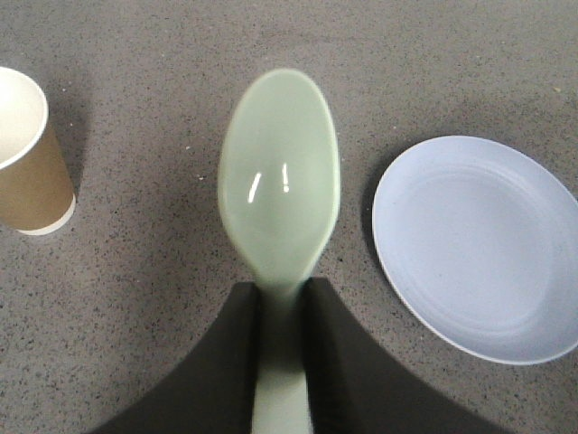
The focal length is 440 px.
| shallower of the mint-green spoon at 281,191 and the brown paper cup at 28,164 | mint-green spoon |
| camera depth of the plate at 478,247 (cm) | 43 |
| distance camera to the spot at pixel 29,342 (cm) | 35 |
| viewer distance to the spot at pixel 172,146 (cm) | 45 |
| the plate at 478,247 → the mint-green spoon at 281,191 length (cm) | 36 |
| the spot at pixel 294,369 observed depth (cm) | 12 |
| camera proximity the spot at pixel 207,17 vs the spot at pixel 346,374 | spot at pixel 346,374 |
| the spot at pixel 516,387 z-depth (cm) | 38 |
